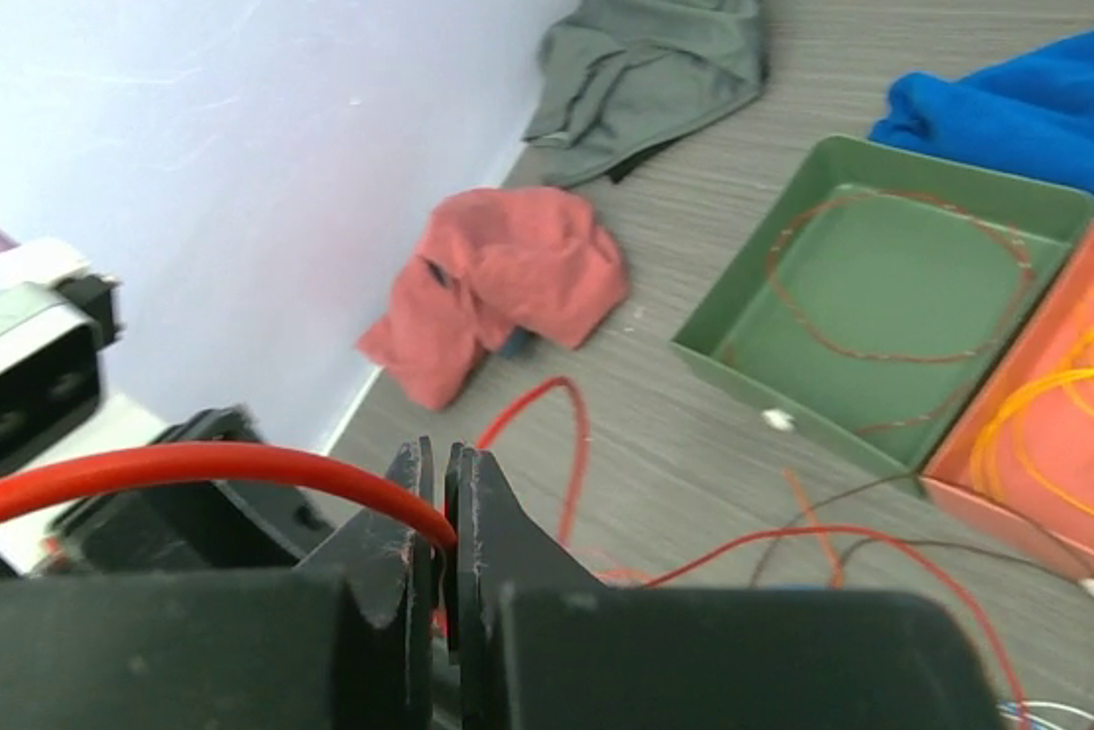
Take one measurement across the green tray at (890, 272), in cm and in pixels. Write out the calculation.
True span ~ 20.2 cm
Edges: (790, 414), (961, 166)
Span in the image = sqrt((961 - 790)**2 + (414 - 166)**2) = 301 px
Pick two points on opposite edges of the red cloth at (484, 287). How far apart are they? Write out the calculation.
True span ~ 13.5 cm
Edges: (445, 202), (507, 338)
Span in the image = sqrt((507 - 445)**2 + (338 - 202)**2) = 149 px
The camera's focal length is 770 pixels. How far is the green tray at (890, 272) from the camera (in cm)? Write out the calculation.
Distance from the camera = focal length * true span / span in the image = 770 * 20.2 / 301 = 51.7 cm
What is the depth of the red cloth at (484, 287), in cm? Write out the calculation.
Distance from the camera = focal length * true span / span in the image = 770 * 13.5 / 149 = 69.8 cm
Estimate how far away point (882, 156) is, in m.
0.54
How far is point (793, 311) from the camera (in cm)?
58.0
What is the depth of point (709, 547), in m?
0.54
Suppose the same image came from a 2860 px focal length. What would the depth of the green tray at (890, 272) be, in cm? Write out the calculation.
Distance from the camera = focal length * true span / span in the image = 2860 * 20.2 / 301 = 191.9 cm
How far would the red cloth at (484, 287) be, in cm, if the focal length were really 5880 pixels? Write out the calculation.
Distance from the camera = focal length * true span / span in the image = 5880 * 13.5 / 149 = 532.8 cm
